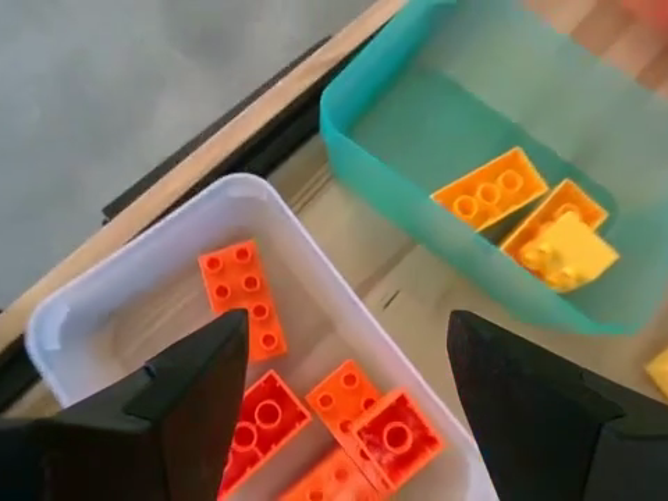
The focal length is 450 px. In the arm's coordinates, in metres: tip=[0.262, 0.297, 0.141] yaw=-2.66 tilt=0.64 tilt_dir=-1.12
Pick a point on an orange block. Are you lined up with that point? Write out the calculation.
Orange block: pixel (344, 395)
Where the gripper would land if lowered straight down: (329, 365)
Error right in the image ~ 0.007 m
Error up in the image ~ -0.016 m
Image right, in the arm's axes = (cos(yaw), sin(yaw)) = (cos(-2.66), sin(-2.66)) = (-0.886, -0.463)
Image up, in the arm's axes = (-sin(yaw), cos(yaw)) = (0.463, -0.886)
Move = error right * image right + error up * image up = 0.007 * (-0.886, -0.463) + (-0.016) * (0.463, -0.886) = (-0.014, 0.011) m
Target = tip + move = (0.262, 0.297) + (-0.014, 0.011) = (0.248, 0.308) m
Length of the move = sqrt((-0.014)**2 + 0.011**2) = 0.018 m
Lined up (within 0.02 m)? 0.018 < 0.02, so yes
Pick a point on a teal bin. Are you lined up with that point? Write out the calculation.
Teal bin: pixel (468, 84)
Where the gripper would land if lowered straight down: (329, 365)
Error right in the image ~ 0.096 m
Error up in the image ~ 0.183 m
Image right, in the arm's axes = (cos(yaw), sin(yaw)) = (cos(-2.66), sin(-2.66)) = (-0.886, -0.463)
Image up, in the arm's axes = (-sin(yaw), cos(yaw)) = (0.463, -0.886)
Move = error right * image right + error up * image up = 0.096 * (-0.886, -0.463) + 0.183 * (0.463, -0.886) = (0.000, -0.207) m
Target = tip + move = (0.262, 0.297) + (0.000, -0.207) = (0.262, 0.090) m
Length of the move = sqrt(0.000**2 + (-0.207)**2) = 0.207 m
Lined up (within 0.02 m)? 0.207 >= 0.02, so no
